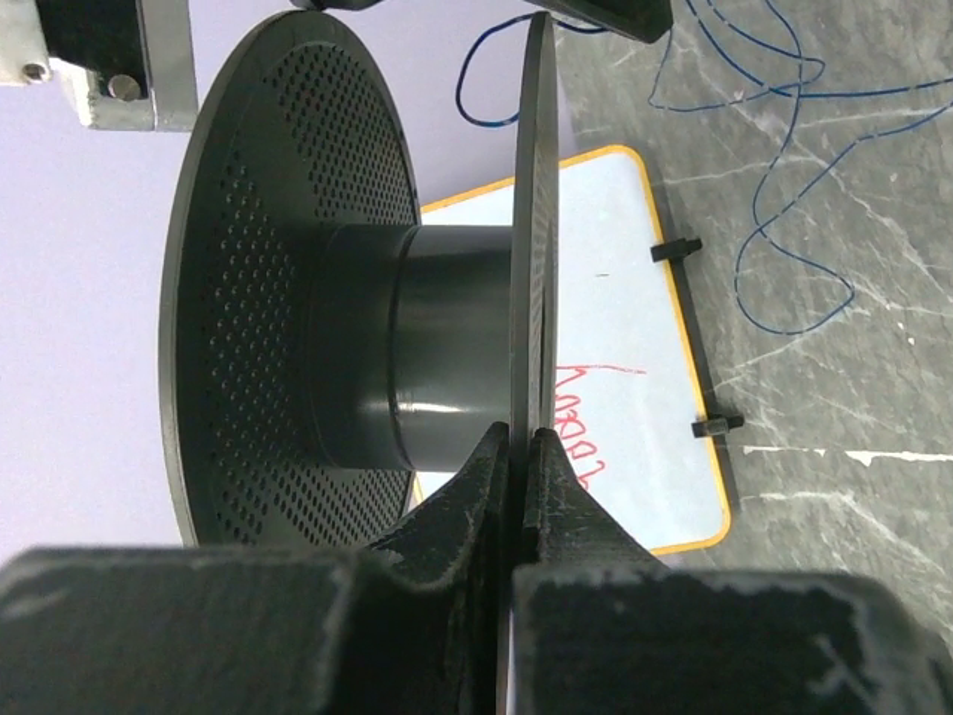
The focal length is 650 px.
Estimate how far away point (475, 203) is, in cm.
57.4
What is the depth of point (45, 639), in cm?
3.1
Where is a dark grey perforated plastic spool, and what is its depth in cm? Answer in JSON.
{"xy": [294, 201], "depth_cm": 15.7}
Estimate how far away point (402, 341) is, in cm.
16.2
